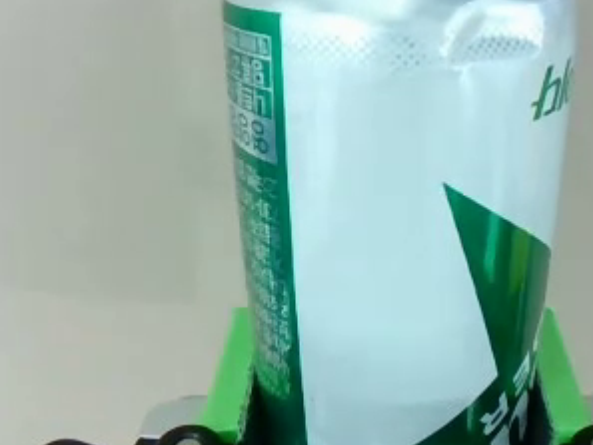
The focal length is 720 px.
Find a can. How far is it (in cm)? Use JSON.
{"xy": [402, 68], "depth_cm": 9.0}
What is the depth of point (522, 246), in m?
0.103
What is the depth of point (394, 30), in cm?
8.8
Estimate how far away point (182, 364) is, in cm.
24.3
